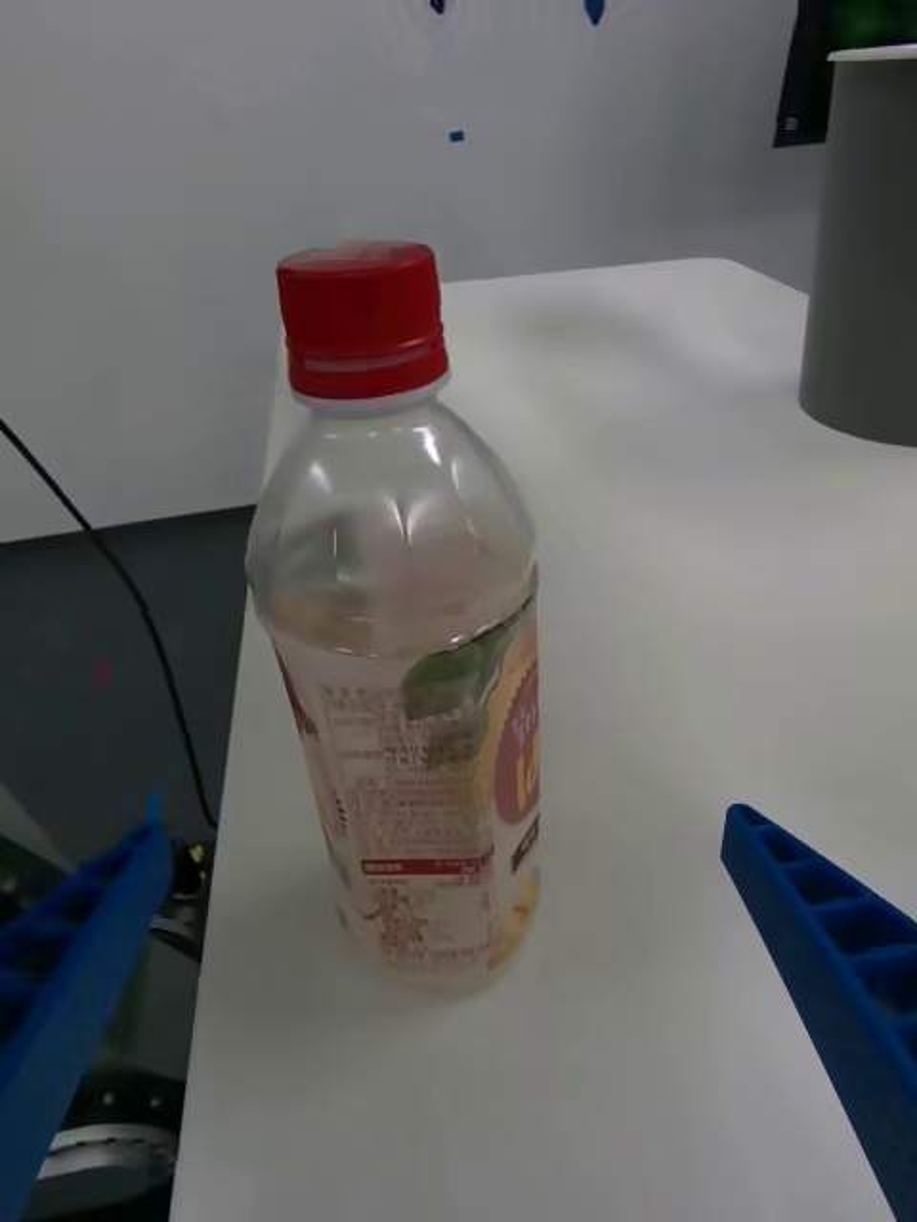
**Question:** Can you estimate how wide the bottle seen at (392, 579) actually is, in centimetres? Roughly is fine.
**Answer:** ~6 cm.

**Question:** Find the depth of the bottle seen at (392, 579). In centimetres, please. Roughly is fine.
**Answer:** ~15 cm.

